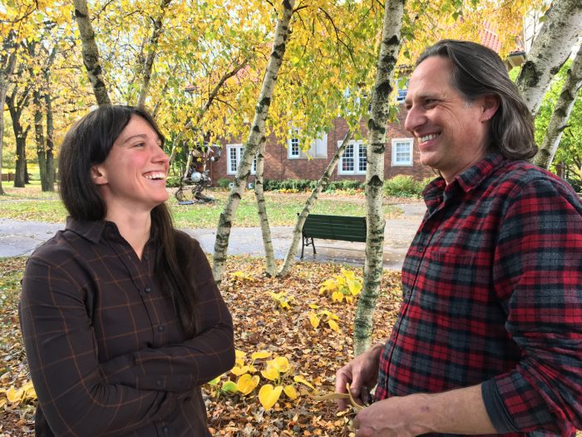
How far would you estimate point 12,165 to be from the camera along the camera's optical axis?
50656mm

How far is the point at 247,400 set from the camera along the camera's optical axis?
325 centimetres

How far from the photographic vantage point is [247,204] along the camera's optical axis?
758 inches

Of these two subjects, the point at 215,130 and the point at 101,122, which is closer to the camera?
the point at 101,122

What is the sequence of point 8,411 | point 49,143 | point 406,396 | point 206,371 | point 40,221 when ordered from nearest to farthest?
point 406,396, point 206,371, point 8,411, point 40,221, point 49,143

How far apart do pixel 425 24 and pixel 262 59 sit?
2.75 metres

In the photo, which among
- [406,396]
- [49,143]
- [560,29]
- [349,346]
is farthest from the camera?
[49,143]

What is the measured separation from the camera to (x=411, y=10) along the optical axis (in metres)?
5.57

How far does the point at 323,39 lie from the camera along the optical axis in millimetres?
5523

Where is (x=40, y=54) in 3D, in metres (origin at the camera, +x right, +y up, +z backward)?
(-10.65, 6.96, -16.84)

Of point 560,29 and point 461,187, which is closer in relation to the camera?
point 461,187

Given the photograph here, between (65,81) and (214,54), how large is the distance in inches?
310

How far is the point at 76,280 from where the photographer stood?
4.71ft

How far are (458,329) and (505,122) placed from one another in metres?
0.66

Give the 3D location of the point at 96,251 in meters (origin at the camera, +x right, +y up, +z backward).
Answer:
(-0.77, -0.13, -1.56)

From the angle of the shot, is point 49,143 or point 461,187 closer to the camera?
point 461,187

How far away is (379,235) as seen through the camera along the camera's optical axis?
3.12 meters

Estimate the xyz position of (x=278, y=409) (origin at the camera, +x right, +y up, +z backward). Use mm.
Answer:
(-95, -1500, -3123)

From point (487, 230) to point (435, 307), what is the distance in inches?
11.2

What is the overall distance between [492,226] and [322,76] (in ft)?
15.8

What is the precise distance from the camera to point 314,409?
10.3 ft

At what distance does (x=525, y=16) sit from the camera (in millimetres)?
7105

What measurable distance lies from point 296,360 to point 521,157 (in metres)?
3.22
